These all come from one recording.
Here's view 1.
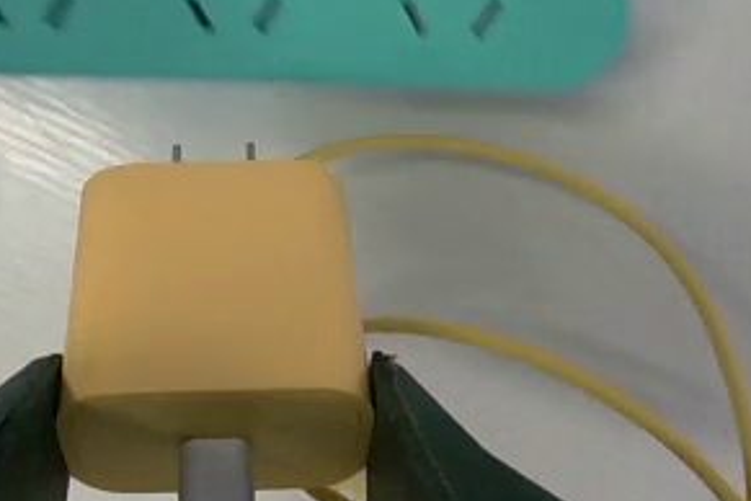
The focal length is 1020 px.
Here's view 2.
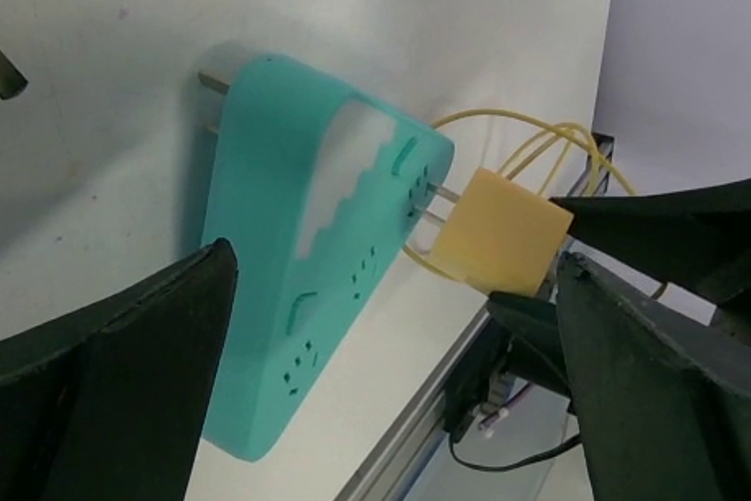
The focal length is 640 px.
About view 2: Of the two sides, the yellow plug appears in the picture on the right.
